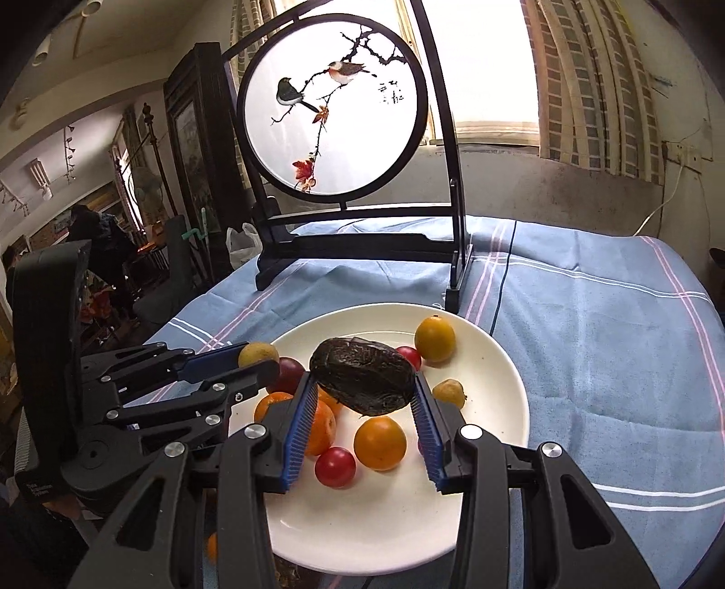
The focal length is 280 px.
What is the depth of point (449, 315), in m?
0.265
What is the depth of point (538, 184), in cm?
76.4
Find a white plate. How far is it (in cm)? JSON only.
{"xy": [391, 522], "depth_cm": 14.6}
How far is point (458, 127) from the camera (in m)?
0.823
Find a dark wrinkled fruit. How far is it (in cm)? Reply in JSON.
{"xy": [361, 373], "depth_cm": 10.9}
